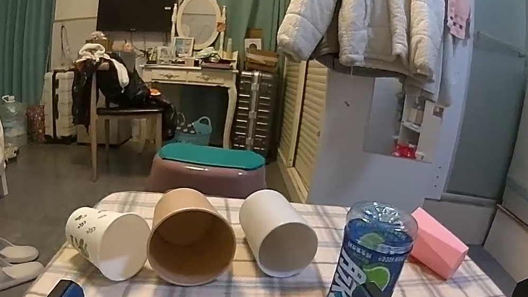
Starting at the plain white cup at 282,241 in the picture, which direction, right or left, leads horizontally to the brown cup at 191,241?
a. right b. left
b
Would moving the gripper rightward in the image take it from the plain white cup at 282,241 toward the brown cup at 191,241?
a. yes b. no
b
